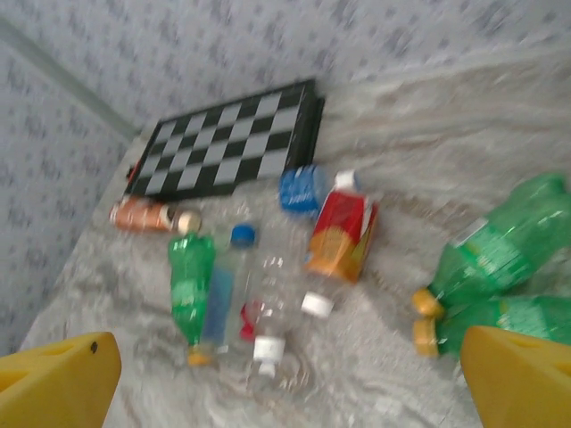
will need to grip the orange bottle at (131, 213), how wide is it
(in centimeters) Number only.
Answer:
4.6
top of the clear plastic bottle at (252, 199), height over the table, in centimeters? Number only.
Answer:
5.8
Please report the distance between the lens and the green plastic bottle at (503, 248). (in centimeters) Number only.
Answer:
27.4
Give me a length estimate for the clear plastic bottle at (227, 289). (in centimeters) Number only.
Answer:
15.9
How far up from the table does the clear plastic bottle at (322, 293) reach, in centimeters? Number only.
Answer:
4.7
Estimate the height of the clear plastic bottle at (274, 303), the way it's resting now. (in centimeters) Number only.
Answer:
5.7
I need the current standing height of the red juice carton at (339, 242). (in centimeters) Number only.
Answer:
6.4
